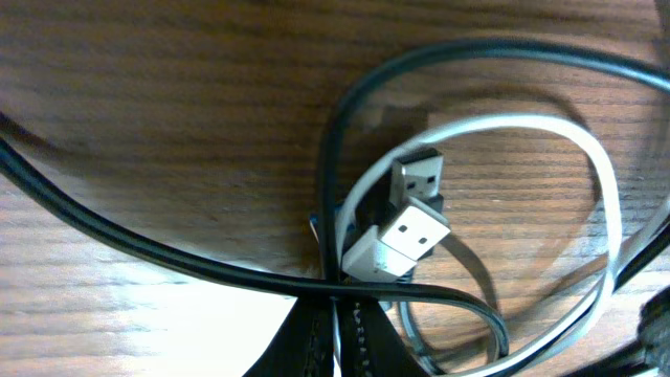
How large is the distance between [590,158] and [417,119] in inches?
2.34

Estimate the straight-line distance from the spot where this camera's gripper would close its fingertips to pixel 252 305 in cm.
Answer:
2.4

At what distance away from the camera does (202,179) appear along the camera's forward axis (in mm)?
80

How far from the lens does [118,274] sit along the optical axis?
0.09m

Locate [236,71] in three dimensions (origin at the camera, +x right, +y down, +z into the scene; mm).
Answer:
(-21, -25, 71)

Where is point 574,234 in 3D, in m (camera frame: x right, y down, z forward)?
(0.080, 0.015, 0.114)

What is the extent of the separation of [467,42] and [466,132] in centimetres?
2.2

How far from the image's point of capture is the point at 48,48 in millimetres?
63

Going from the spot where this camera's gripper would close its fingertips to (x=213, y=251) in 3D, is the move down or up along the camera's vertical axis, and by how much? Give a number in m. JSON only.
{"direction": "up", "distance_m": 0.017}

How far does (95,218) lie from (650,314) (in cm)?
14.8

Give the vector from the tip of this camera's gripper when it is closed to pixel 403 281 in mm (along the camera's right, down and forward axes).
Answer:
(20, -6, 5)

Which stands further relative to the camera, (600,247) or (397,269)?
(600,247)

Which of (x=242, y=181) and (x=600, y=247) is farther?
(x=600, y=247)

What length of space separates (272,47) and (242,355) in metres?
0.09

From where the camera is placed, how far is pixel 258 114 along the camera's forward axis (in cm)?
7.6

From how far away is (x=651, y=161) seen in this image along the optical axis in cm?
10.7

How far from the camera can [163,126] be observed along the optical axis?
0.07 metres

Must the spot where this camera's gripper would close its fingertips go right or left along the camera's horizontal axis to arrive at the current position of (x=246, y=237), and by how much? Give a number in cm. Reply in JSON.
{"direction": "left", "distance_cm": 2.3}

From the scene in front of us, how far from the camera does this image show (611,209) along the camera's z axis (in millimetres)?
111

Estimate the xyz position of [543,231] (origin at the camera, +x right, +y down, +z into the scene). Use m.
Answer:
(0.068, 0.014, 0.111)

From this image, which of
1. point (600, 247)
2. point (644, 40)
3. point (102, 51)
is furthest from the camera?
point (600, 247)

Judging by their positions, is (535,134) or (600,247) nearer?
(535,134)

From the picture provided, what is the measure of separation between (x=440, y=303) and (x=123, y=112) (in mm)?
99

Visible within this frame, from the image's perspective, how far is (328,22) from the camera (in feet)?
0.23

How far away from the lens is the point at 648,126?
3.96 inches

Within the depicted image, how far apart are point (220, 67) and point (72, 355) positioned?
0.298 ft

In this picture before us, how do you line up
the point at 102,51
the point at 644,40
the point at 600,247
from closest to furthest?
the point at 102,51
the point at 644,40
the point at 600,247
